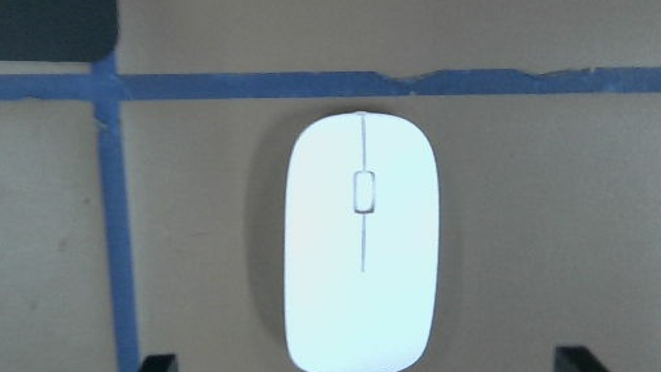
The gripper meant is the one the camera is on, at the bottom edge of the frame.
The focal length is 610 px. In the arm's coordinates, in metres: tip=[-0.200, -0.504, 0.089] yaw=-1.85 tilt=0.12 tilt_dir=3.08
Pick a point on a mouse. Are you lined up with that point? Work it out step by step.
Mouse: pixel (362, 264)
Going straight down, the gripper lands at: (345, 263)
Offset right in the picture: about 0.006 m
Offset up in the picture: about 0.000 m
Picture right, in the arm's axes = (cos(yaw), sin(yaw)) = (cos(-1.85), sin(-1.85)) = (-0.276, -0.961)
Picture up, in the arm's axes = (-sin(yaw), cos(yaw)) = (0.961, -0.276)
Move = offset right * picture right + offset up * picture up = 0.006 * (-0.276, -0.961) + 0.000 * (0.961, -0.276) = (-0.002, -0.006) m
Goal = tip + move = (-0.200, -0.504) + (-0.002, -0.006) = (-0.202, -0.510) m
Distance to move = sqrt((-0.002)^2 + (-0.006)^2) = 0.006 m
Lined up (within 0.02 m)? 0.006 < 0.02, so yes
